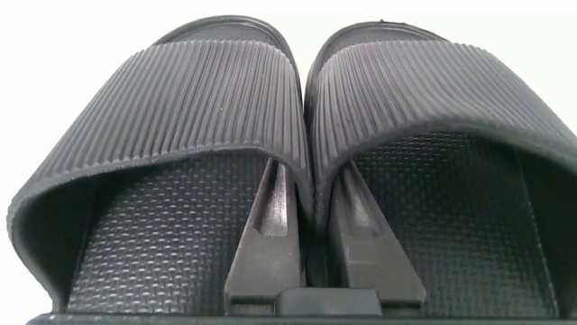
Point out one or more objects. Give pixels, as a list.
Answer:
- black slippers [180, 117]

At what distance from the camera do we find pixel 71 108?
0.683ft
